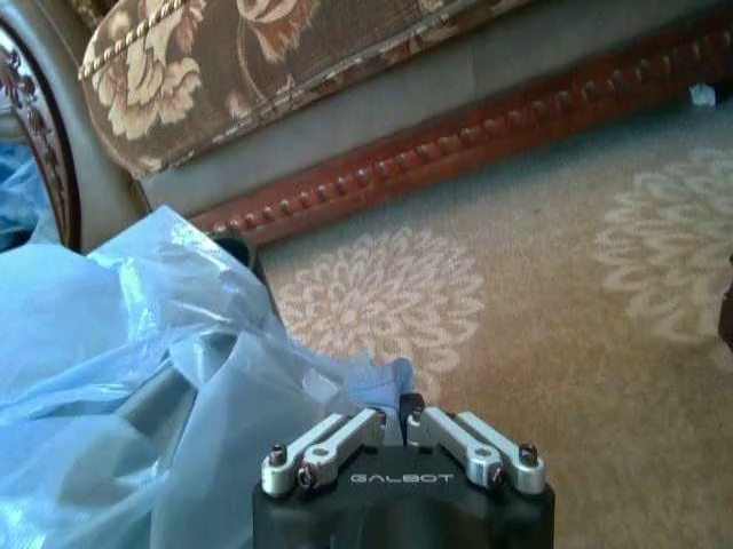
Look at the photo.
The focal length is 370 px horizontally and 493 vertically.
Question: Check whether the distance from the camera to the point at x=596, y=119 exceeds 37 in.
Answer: no

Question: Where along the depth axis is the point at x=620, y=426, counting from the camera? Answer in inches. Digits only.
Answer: 14.2

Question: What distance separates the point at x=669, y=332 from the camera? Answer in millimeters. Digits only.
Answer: 407

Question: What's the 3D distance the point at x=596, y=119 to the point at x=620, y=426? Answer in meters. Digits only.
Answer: 0.426

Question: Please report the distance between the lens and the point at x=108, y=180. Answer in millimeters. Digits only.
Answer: 742

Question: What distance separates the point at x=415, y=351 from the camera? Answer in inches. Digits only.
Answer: 20.9

